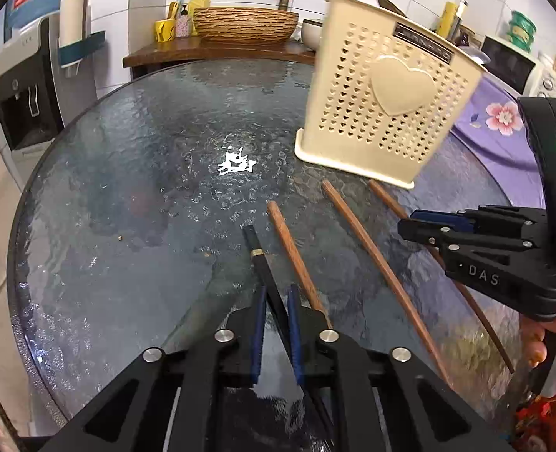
How far off is the black chopstick from whoever took this picture? (Unit: mm) Leave out the unit.
Answer: 149
distance from camera to the brown chopstick at pixel x=290, y=249? (Unit: mm) Leave out the unit.
Answer: 152
